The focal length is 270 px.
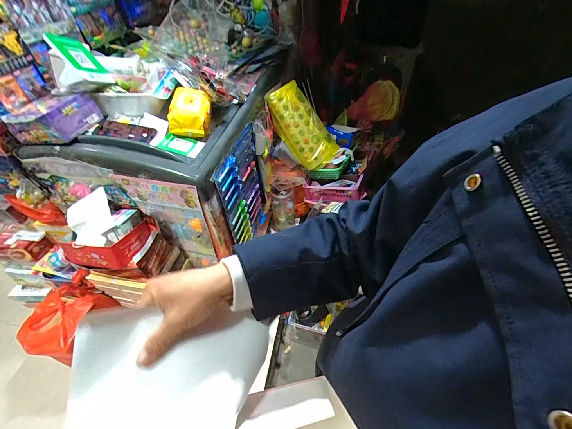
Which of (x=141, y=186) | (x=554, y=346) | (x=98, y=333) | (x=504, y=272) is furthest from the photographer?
(x=141, y=186)

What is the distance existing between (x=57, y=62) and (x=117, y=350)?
0.92 m

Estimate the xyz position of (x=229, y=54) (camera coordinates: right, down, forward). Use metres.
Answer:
(-0.250, -0.708, 1.180)

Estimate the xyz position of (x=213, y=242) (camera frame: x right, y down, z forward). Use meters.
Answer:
(-0.250, 0.095, 0.919)

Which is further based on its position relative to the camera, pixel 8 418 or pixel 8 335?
pixel 8 335

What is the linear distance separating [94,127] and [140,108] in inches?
5.73

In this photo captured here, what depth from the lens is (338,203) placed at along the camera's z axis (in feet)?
4.30

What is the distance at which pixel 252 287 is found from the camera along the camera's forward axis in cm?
31.2

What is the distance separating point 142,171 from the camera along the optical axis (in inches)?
29.41

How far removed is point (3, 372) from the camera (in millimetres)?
1094

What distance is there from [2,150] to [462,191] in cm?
114.8

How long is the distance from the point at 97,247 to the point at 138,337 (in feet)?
1.94

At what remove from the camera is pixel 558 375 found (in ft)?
0.40

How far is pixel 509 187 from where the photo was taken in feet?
0.51

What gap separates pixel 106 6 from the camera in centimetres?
107.1

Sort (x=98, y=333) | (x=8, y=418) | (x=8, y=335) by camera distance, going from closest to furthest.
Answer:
(x=98, y=333) → (x=8, y=418) → (x=8, y=335)

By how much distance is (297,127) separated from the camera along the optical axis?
49.38 inches

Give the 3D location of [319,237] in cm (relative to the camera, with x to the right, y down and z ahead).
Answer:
(4.4, 3.0, 34.9)

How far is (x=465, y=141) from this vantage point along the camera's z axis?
7.99 inches

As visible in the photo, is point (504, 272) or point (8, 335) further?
point (8, 335)

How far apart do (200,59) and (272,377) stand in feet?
4.16

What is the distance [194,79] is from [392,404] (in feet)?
3.25

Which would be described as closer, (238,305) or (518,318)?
(518,318)
